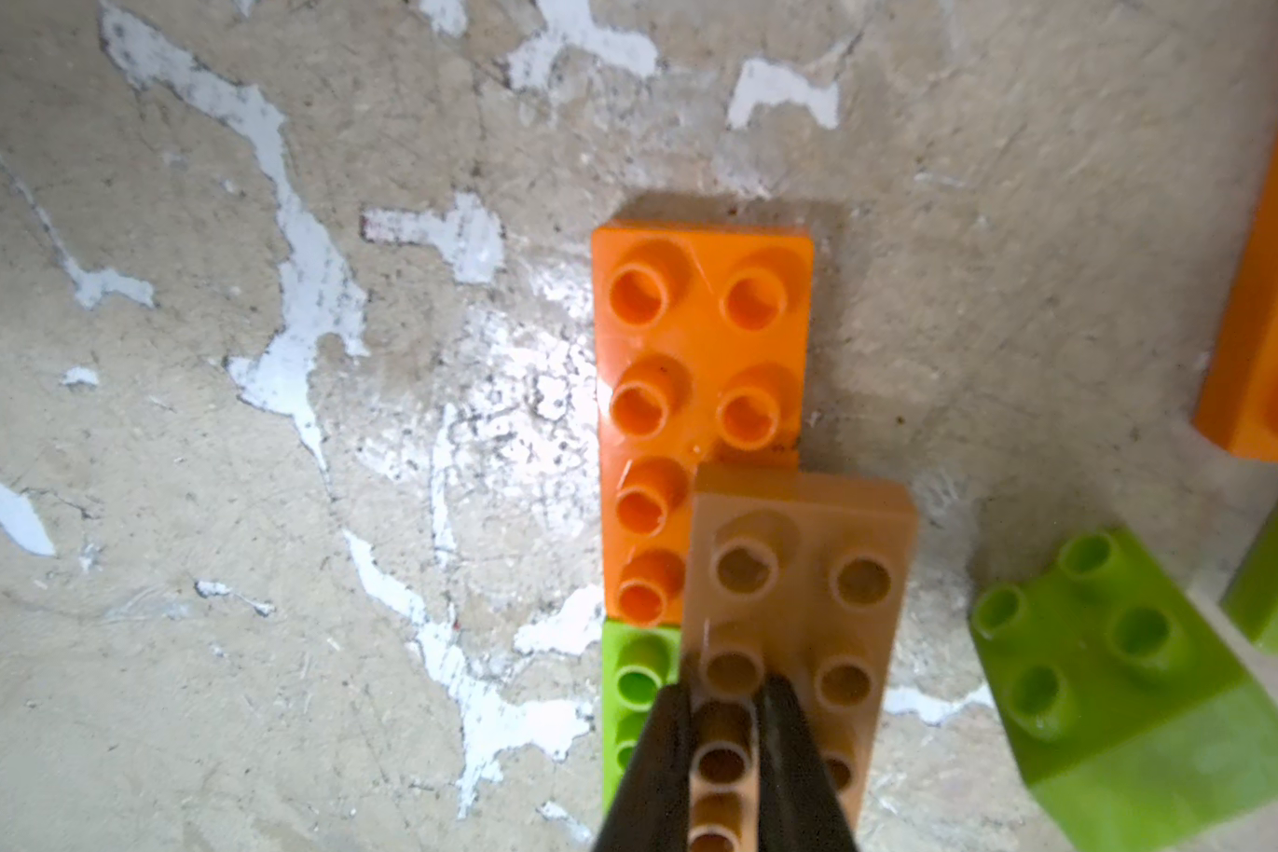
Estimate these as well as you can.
Q: width of the small lime square brick at (1107, 674) (centimeters)?
A: About 3.1 centimetres across.
Q: Which is the more distant of the orange brick at (701, 325) and the lime green brick at (635, 674)?
A: the lime green brick
Q: Camera-to-brown brick at (838, 537) range (centimeters)?
A: 8.8 centimetres from the camera.
Q: So how far away from us is the small lime square brick at (1107, 674) in this picture (centimeters)?
A: Its depth is about 8.7 centimetres.
